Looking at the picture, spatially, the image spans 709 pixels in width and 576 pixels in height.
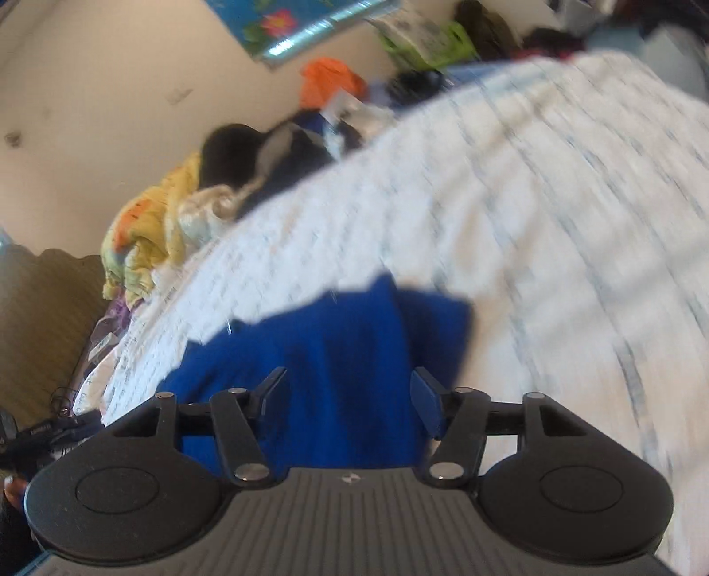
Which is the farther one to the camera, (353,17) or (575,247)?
(353,17)

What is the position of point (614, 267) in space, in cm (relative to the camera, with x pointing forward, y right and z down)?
(18.4, 19.2, -2.2)

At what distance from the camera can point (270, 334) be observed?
0.339m

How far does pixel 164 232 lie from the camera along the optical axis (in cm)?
94.8

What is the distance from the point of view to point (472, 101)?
511 mm

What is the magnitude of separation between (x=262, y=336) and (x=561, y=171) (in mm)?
365

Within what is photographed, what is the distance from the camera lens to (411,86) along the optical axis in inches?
31.27

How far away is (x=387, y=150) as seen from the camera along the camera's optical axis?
0.566 meters

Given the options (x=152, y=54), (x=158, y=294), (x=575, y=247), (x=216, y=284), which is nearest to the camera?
(x=575, y=247)

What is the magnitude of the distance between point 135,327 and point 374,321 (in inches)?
29.62

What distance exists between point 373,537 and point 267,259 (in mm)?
521

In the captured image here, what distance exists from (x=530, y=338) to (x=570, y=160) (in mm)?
227

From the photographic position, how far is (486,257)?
26.7 centimetres

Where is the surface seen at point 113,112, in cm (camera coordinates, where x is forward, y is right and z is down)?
(152.1, -160.7, -124.7)

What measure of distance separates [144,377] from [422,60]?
2.251 metres

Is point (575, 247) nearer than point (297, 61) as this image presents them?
Yes

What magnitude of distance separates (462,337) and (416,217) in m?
0.184

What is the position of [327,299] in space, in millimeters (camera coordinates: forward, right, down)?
(336, -25, 2)

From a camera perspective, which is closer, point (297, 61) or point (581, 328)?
point (581, 328)

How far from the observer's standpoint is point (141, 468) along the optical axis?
4.9 cm

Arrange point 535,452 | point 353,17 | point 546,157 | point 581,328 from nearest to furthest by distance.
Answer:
point 535,452 < point 581,328 < point 546,157 < point 353,17

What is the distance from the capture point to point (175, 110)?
169.5 cm

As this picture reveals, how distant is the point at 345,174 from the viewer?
590mm
